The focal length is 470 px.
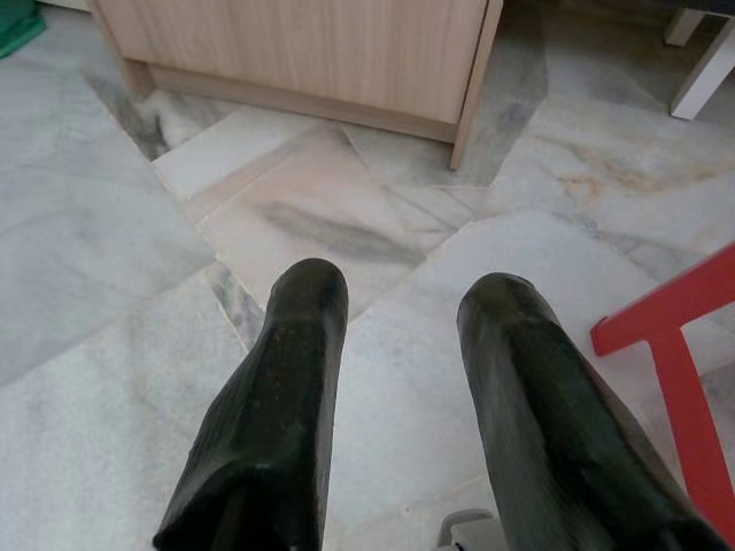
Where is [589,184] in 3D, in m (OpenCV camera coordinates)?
(0.355, -0.143, 0.749)

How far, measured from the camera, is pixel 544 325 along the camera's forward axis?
0.076 meters

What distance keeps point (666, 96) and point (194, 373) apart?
93.8cm

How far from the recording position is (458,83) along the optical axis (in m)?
0.617

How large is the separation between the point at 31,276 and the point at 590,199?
2.699 feet

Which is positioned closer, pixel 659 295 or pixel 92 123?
pixel 659 295

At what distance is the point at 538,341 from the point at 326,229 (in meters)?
0.624

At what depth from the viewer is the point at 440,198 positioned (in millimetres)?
722

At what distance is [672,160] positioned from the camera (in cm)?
78.4

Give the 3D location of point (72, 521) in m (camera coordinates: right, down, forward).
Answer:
(-0.306, 0.257, 0.477)

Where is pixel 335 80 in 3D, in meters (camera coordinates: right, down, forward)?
(-0.049, -0.275, 0.667)

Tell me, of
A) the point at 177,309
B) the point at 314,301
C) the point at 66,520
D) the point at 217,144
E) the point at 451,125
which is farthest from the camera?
the point at 217,144

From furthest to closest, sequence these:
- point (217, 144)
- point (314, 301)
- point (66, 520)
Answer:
point (217, 144), point (66, 520), point (314, 301)

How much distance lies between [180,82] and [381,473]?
70.4 centimetres

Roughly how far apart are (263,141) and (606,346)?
596 millimetres

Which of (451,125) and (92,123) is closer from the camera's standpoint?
(451,125)

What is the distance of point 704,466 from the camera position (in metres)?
0.406

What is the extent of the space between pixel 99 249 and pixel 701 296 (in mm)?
728

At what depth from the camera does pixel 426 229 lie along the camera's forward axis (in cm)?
69.0

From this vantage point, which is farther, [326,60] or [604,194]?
[604,194]

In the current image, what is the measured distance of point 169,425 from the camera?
53.1 centimetres

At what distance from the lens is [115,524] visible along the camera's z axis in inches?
18.80

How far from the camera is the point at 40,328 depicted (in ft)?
1.936
